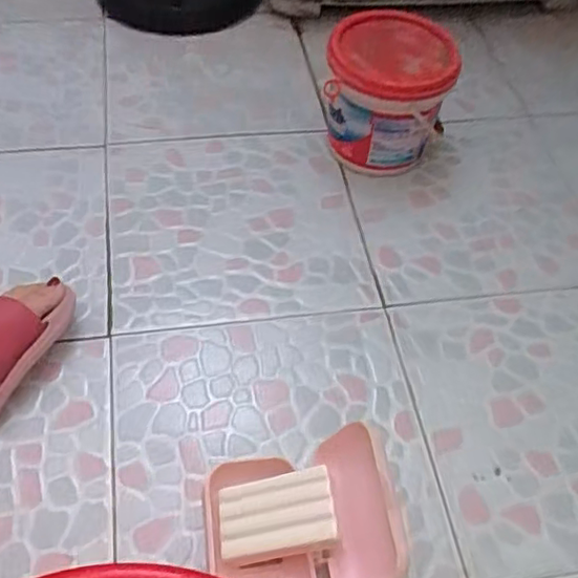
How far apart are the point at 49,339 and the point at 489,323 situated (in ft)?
1.499

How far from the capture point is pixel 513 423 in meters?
0.643

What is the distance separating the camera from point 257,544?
0.522 meters

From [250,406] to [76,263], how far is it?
259mm

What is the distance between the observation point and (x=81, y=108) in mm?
854

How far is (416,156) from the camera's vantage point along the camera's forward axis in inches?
32.58

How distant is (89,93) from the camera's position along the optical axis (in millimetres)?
870

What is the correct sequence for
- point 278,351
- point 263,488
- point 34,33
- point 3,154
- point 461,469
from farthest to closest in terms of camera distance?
point 34,33, point 3,154, point 278,351, point 461,469, point 263,488

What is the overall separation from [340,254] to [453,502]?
0.300 meters

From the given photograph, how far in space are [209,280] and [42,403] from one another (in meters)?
0.215

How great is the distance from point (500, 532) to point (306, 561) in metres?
0.180

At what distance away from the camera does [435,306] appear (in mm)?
723

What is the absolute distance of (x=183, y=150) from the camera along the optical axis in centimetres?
83.7

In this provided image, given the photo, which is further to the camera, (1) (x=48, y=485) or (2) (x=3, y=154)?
(2) (x=3, y=154)

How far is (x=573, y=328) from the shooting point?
0.708 m

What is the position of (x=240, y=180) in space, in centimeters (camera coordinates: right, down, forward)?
(-5.9, -13.3, 80.7)

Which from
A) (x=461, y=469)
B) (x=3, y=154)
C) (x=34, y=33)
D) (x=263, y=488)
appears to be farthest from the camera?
(x=34, y=33)

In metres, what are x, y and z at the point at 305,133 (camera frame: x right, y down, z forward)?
(0.022, -0.205, 0.868)

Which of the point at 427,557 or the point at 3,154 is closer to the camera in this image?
the point at 427,557

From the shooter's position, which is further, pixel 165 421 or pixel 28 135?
pixel 28 135

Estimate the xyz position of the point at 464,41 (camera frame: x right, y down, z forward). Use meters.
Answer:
(0.254, -0.360, 0.956)

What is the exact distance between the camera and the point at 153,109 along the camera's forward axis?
0.866 m

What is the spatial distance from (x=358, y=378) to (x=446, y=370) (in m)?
0.092
